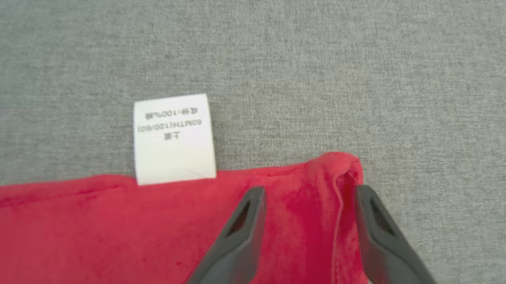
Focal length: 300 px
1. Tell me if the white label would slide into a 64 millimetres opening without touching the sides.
yes
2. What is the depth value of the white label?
107 millimetres
